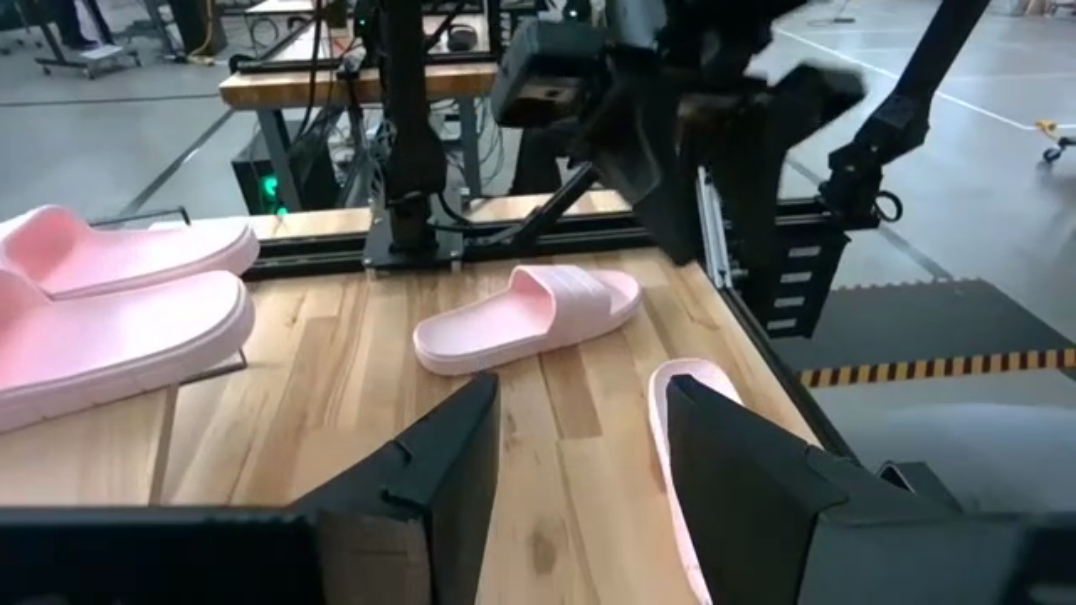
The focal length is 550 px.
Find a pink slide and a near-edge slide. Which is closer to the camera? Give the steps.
Pink slide: at (565, 303), depth ≈ 55.5 cm
Near-edge slide: at (708, 368), depth ≈ 50.5 cm
Compare the depths: 50.5 < 55.5
Answer: near-edge slide
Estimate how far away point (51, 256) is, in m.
0.373
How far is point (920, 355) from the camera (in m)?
1.848
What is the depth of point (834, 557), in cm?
5.3
